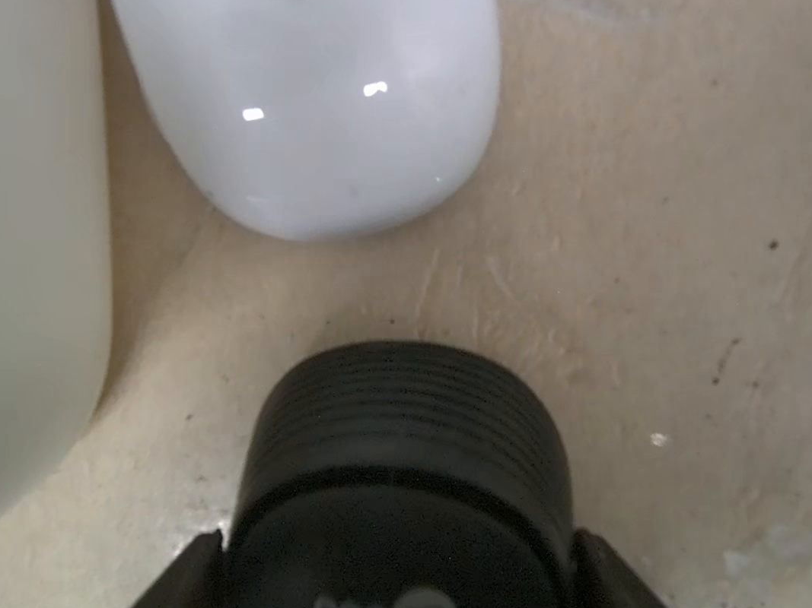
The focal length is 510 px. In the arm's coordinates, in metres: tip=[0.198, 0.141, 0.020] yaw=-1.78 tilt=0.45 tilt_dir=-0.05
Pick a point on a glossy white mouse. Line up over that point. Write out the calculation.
Glossy white mouse: at (307, 23)
Spot straight below the gripper: (405, 533)
Gap right in the picture ≈ -0.013 m
Gap up in the picture ≈ 0.083 m
Picture right, in the arm's axes = (cos(yaw), sin(yaw)) = (cos(-1.78), sin(-1.78)) = (-0.208, -0.978)
Picture up, in the arm's axes = (-sin(yaw), cos(yaw)) = (0.978, -0.208)
Move = gap right × picture right + gap up × picture up = -0.013 × (-0.208, -0.978) + 0.083 × (0.978, -0.208) = (0.084, -0.005) m
New position = tip + move = (0.198, 0.141) + (0.084, -0.005) = (0.282, 0.136) m
Distance to move = √(0.084² + (-0.005)²) = 0.084 m
Lined up to begin with (within 0.02 m)? 0.084 ≥ 0.02, so no
